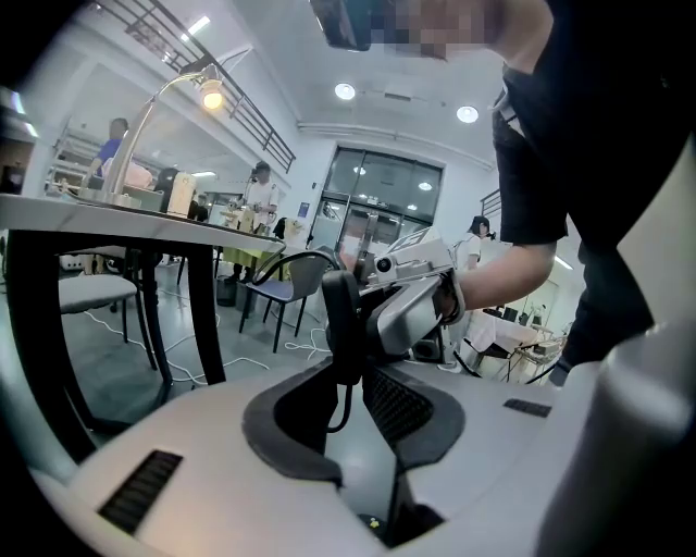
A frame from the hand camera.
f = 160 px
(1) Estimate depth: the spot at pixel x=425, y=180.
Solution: 4.37 metres
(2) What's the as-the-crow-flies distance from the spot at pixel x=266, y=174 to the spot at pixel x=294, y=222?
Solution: 2.63 metres
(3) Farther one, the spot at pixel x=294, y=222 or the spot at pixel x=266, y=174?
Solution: the spot at pixel x=294, y=222
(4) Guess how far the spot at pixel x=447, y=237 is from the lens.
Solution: 4.09 metres
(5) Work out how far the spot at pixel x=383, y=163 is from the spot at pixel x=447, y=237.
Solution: 3.01 metres
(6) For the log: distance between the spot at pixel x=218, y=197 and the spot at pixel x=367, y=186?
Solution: 5.70 metres
